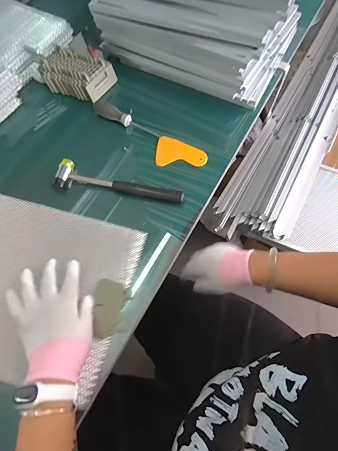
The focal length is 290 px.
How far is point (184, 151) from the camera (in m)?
0.58
